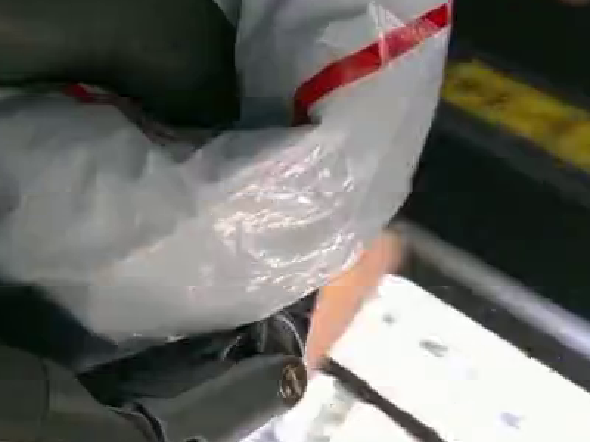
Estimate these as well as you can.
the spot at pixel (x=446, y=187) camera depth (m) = 0.330
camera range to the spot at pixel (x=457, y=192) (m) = 0.328
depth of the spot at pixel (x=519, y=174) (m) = 0.322
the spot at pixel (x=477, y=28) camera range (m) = 0.354
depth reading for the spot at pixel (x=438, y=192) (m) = 0.331
